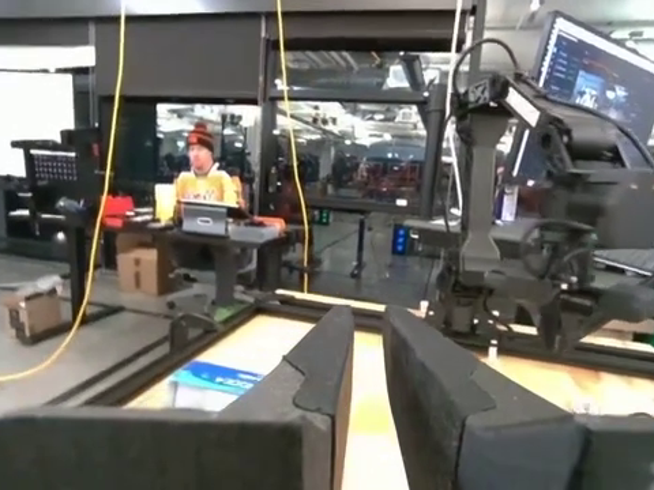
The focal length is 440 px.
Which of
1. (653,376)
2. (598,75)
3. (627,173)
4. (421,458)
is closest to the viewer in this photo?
(421,458)

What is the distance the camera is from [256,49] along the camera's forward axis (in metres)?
3.056

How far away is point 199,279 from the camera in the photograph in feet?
11.555

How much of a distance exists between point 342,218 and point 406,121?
0.888 meters

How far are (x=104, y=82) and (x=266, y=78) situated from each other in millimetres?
1217

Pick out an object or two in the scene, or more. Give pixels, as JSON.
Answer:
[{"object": "person", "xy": [203, 191]}]

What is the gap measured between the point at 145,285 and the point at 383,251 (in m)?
1.921

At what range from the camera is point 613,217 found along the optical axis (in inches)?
17.05

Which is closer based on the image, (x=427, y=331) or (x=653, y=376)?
(x=427, y=331)

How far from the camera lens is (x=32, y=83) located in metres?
3.143

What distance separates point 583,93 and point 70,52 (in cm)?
351.5

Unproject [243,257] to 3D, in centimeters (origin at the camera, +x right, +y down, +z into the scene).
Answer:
(-48.7, 7.6, 256.4)

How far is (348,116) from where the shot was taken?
11.182 ft

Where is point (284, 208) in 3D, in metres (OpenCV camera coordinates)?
(-0.322, -0.270, 3.320)

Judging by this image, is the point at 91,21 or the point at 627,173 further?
the point at 91,21

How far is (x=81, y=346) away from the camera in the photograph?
8.512 feet

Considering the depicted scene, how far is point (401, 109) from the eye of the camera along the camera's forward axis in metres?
3.350

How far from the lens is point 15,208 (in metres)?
3.725
